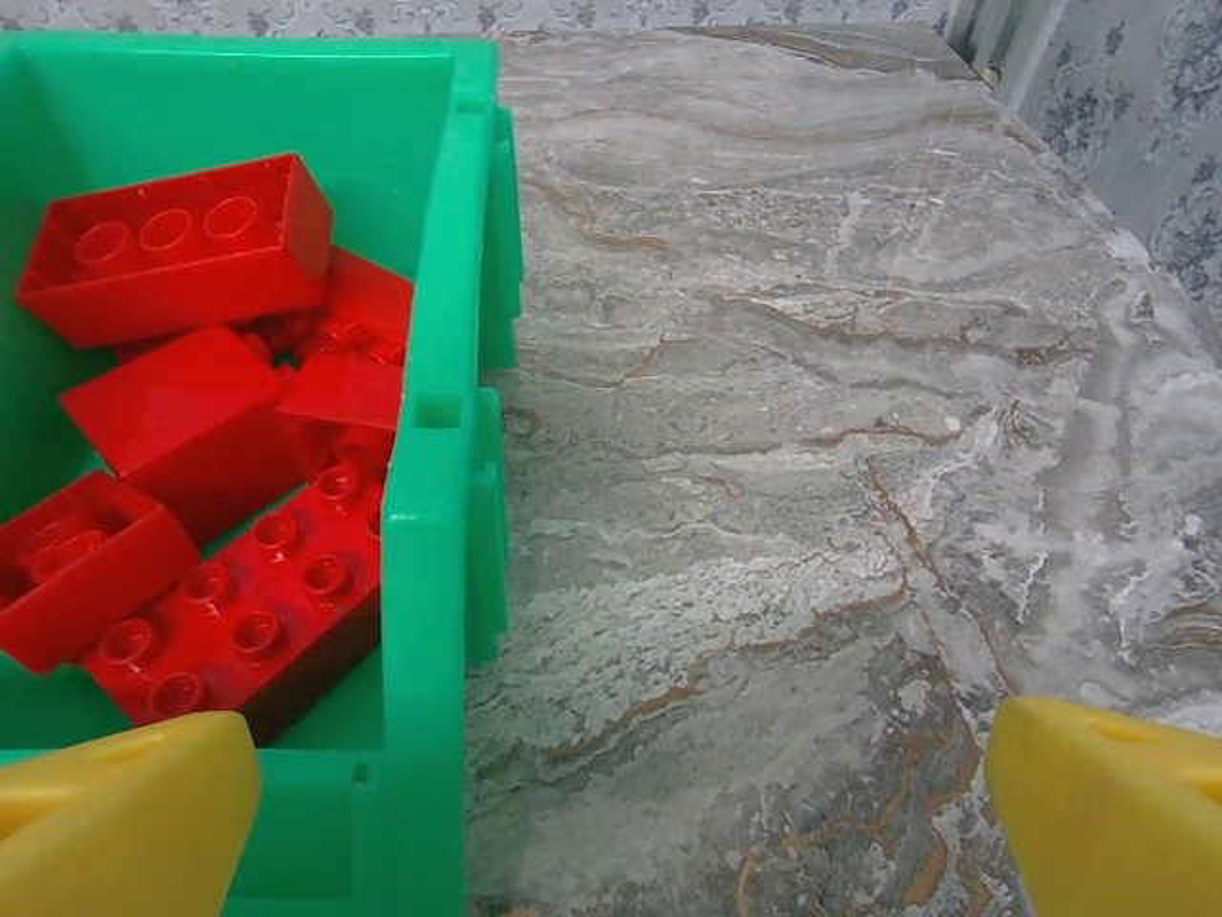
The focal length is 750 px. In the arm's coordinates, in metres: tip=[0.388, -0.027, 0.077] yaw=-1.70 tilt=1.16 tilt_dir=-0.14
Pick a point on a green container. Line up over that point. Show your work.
Green container: at (401, 128)
Where the gripper would land: (614, 862)
Offset right in the picture ≈ -0.052 m
Offset up in the picture ≈ 0.150 m
Picture right, in the arm's axes = (cos(yaw), sin(yaw)) = (cos(-1.70), sin(-1.70)) = (-0.129, -0.992)
Picture up, in the arm's axes = (-sin(yaw), cos(yaw)) = (0.992, -0.129)
Move = offset right × picture right + offset up × picture up = -0.052 × (-0.129, -0.992) + 0.150 × (0.992, -0.129) = (0.156, 0.032) m
Target = tip + move = (0.388, -0.027) + (0.156, 0.032) = (0.544, 0.005) m
Distance to move = √(0.156² + 0.032²) = 0.159 m
Already lined up (within 0.02 m)? 0.159 ≥ 0.02, so no
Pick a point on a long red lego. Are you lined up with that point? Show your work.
Long red lego: at (226, 243)
Where the gripper would land: (614, 862)
Offset right in the picture ≈ -0.085 m
Offset up in the picture ≈ 0.109 m
Picture right, in the arm's axes = (cos(yaw), sin(yaw)) = (cos(-1.70), sin(-1.70)) = (-0.129, -0.992)
Picture up, in the arm's axes = (-sin(yaw), cos(yaw)) = (0.992, -0.129)
Move = offset right × picture right + offset up × picture up = -0.085 × (-0.129, -0.992) + 0.109 × (0.992, -0.129) = (0.119, 0.070) m
Target = tip + move = (0.388, -0.027) + (0.119, 0.070) = (0.507, 0.043) m
Distance to move = √(0.119² + 0.070²) = 0.138 m
Lined up (within 0.02 m)? 0.138 ≥ 0.02, so no
